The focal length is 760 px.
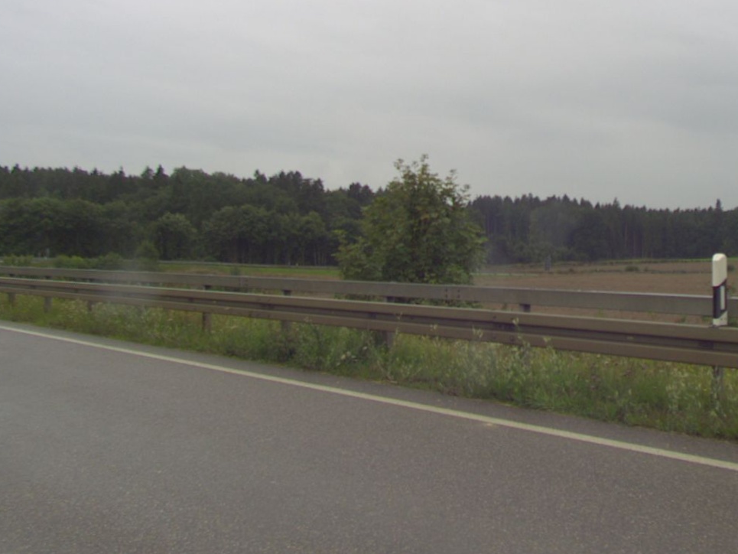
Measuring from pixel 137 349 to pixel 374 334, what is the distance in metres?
3.88

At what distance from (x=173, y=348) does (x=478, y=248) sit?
6798 millimetres

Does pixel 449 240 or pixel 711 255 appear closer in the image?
pixel 711 255

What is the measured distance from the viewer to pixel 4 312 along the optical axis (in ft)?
55.0

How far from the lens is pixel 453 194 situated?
15.9 metres

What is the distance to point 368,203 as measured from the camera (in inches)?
633

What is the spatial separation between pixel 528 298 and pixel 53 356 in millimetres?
6483

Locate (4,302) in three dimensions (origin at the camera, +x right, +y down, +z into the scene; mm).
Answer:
(-7408, 470, 17083)

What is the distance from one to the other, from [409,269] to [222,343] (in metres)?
5.89

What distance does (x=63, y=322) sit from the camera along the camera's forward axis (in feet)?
47.6

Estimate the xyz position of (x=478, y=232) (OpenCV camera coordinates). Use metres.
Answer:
(2.24, -0.89, 15.48)

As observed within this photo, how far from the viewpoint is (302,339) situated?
946cm

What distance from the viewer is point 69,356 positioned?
10645mm

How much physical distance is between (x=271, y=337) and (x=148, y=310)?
4.17 meters

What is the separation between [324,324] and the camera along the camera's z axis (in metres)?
9.24

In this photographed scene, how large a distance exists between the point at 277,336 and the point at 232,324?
2034 millimetres

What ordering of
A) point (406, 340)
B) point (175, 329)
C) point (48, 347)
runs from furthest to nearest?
point (175, 329), point (48, 347), point (406, 340)

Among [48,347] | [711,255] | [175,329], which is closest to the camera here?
[711,255]

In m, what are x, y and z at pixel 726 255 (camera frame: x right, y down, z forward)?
(2.79, -0.15, 5.64)

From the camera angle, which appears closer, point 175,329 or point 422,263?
point 175,329

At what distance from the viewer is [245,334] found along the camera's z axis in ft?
37.3

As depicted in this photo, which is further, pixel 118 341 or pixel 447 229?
pixel 447 229

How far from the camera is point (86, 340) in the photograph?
12497 millimetres
